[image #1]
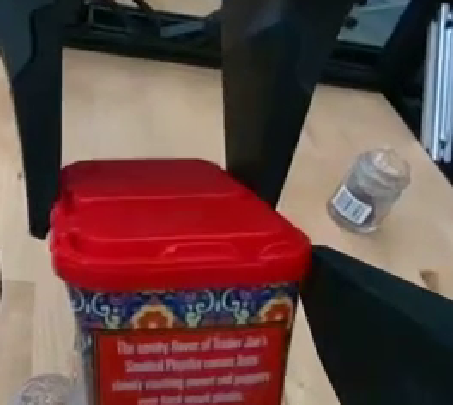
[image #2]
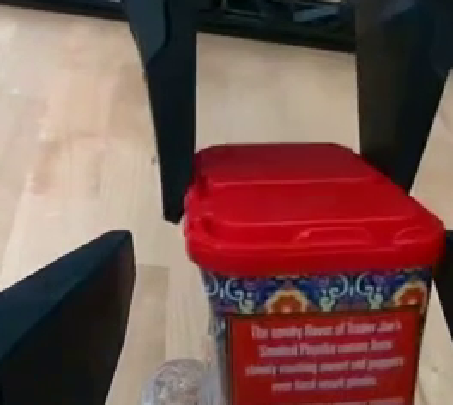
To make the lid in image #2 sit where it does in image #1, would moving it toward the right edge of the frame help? No
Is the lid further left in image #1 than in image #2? Yes
